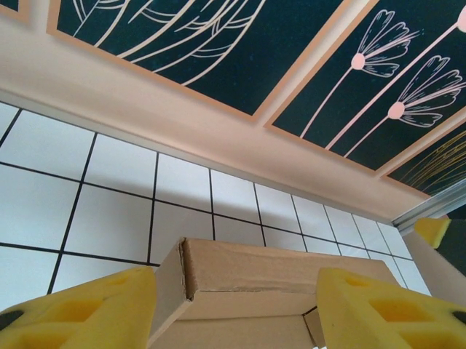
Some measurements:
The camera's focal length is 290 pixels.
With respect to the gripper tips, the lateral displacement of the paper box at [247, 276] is 1.1cm to the right.
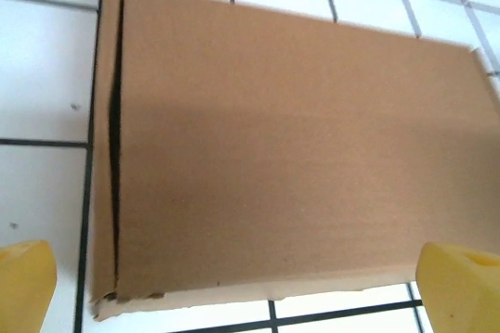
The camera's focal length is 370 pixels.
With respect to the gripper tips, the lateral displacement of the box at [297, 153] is 3.3cm to the right.
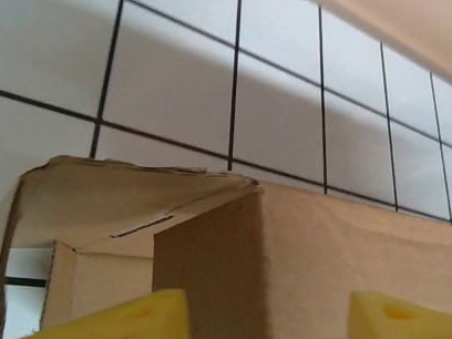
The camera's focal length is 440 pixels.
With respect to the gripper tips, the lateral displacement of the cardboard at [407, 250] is 5.0cm to the right.
